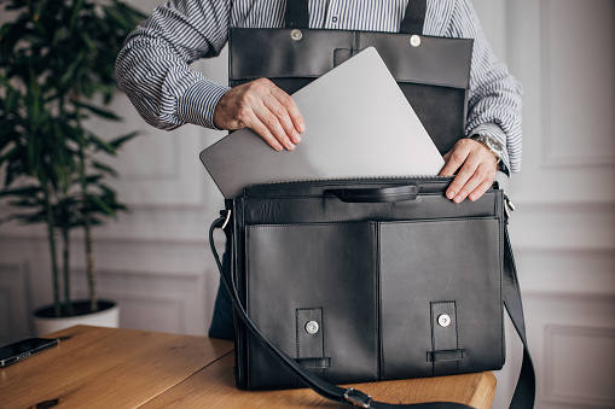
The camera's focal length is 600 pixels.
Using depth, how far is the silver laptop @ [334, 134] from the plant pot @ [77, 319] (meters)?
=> ~1.396 m.
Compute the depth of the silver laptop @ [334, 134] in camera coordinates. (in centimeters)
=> ~84.1 cm.
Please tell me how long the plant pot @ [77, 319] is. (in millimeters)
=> ~275 mm.
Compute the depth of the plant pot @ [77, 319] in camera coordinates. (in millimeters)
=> ~1912 mm.
